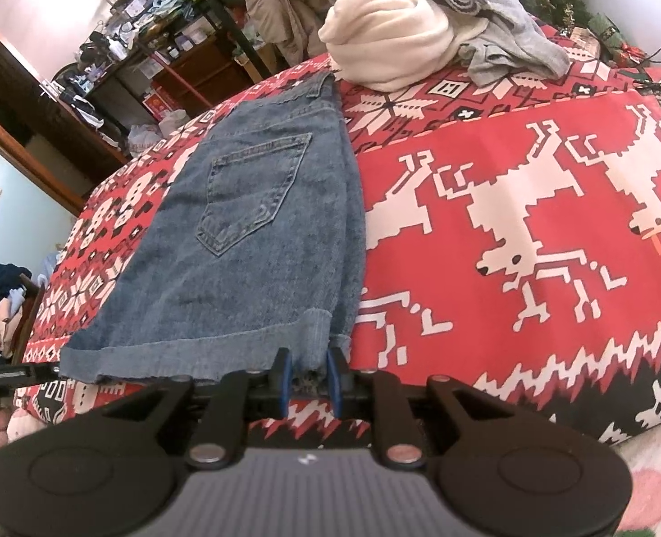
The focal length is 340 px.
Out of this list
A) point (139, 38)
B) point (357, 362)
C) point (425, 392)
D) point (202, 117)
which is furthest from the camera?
point (139, 38)

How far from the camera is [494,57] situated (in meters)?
0.250

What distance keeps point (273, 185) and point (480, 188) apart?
174 millimetres

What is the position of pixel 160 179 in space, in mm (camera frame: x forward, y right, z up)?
(467, -266, 142)

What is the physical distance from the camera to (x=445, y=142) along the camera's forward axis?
9.68 inches

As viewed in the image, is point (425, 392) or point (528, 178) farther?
point (528, 178)

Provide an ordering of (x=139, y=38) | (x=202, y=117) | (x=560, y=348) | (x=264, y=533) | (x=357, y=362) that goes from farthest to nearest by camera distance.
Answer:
(x=139, y=38)
(x=202, y=117)
(x=357, y=362)
(x=560, y=348)
(x=264, y=533)

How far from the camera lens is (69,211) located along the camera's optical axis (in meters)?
1.541

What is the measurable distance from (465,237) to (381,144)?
125mm

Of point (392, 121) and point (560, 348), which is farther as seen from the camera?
point (392, 121)

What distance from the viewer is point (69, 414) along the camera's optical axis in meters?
0.276

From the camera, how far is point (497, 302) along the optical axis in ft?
0.547

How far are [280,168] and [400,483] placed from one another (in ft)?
0.939

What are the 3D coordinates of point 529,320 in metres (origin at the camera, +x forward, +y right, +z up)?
(0.153, 0.105, -0.027)

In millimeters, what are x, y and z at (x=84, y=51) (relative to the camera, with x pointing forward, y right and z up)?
(1406, -1597, 1477)

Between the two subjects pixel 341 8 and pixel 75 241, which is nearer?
pixel 341 8

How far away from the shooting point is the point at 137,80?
186.2 cm

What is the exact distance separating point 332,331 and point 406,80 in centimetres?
27.1

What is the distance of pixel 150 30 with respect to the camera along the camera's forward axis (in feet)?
4.159

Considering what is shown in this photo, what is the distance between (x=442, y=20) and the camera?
26.2 centimetres

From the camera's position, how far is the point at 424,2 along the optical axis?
0.832 ft

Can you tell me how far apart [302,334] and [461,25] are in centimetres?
35.7

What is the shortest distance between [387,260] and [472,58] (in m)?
0.245
